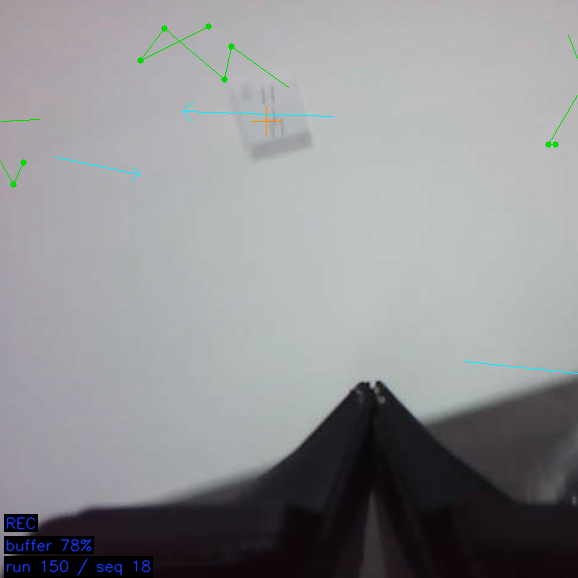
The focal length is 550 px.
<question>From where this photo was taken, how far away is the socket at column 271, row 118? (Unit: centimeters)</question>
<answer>about 73.0 centimetres</answer>
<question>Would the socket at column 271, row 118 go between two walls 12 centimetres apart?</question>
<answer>yes</answer>
